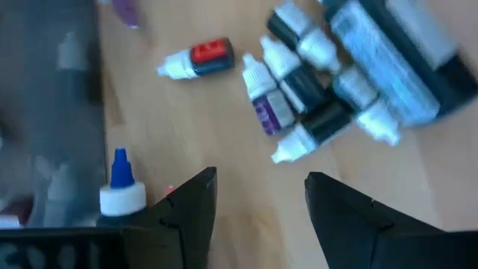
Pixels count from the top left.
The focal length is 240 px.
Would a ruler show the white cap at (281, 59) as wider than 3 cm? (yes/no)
no
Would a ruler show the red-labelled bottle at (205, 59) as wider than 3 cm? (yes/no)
no
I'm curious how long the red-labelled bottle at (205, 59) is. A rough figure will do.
5 cm
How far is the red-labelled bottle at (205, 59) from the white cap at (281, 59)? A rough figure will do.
4 cm
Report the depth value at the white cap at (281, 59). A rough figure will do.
13 cm
